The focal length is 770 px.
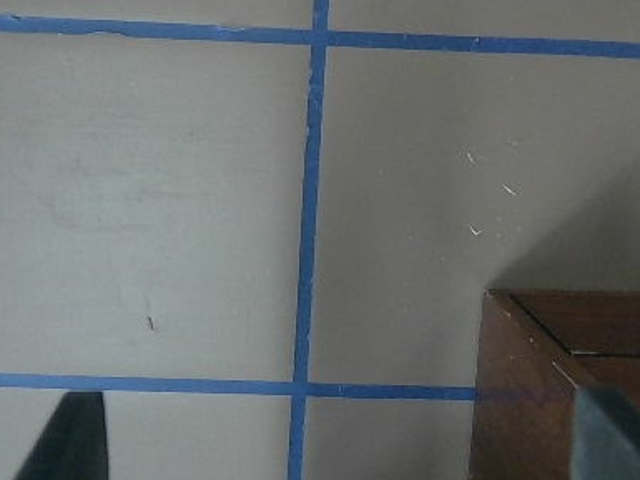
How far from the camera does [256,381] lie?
532mm

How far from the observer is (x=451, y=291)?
52.7 centimetres

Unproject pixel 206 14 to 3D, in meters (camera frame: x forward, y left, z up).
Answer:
(0.480, 0.072, 0.145)

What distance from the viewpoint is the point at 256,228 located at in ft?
1.67

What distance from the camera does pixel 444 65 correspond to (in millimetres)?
495

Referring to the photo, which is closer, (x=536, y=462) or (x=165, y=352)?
(x=536, y=462)

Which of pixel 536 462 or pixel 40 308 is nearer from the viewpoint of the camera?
pixel 536 462

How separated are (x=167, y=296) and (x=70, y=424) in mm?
388

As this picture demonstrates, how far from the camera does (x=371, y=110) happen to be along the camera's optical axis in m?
0.50

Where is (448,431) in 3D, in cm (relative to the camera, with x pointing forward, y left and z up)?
(54.8, -8.8, -13.1)

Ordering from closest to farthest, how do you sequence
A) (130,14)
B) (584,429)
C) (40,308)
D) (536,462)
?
(584,429)
(536,462)
(130,14)
(40,308)

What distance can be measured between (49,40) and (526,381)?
1.179 ft

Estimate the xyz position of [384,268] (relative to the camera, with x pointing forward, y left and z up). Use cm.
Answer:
(52.1, -4.3, -1.9)

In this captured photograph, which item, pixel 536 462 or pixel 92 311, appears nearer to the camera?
pixel 536 462

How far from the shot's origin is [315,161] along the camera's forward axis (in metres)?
0.50

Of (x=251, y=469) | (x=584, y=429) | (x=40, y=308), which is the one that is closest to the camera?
(x=584, y=429)

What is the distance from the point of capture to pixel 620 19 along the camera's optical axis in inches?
19.49

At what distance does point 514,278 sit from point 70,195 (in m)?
0.30

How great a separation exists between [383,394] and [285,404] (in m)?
0.07

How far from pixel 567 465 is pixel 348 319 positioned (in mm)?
174

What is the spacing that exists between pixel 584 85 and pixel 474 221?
113mm

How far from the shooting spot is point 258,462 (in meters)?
0.54

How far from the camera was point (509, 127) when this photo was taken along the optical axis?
50.6cm
